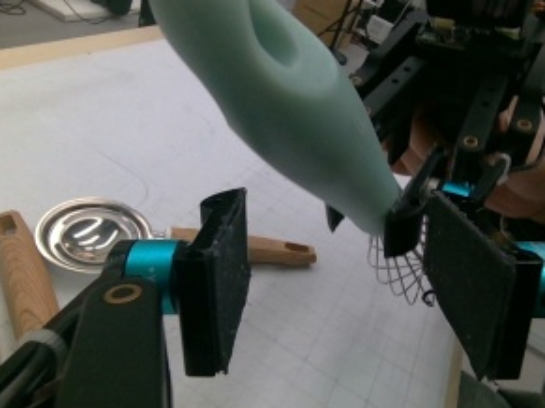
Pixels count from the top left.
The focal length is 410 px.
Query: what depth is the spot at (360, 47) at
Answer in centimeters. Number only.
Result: 317.9
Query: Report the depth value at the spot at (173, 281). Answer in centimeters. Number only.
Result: 7.8
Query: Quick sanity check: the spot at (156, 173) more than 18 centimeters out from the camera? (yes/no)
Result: Yes.
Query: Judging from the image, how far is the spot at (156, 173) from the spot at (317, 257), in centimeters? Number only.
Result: 16.4
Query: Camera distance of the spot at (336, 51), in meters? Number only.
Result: 2.837
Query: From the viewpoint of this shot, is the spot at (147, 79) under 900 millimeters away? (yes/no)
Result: Yes.
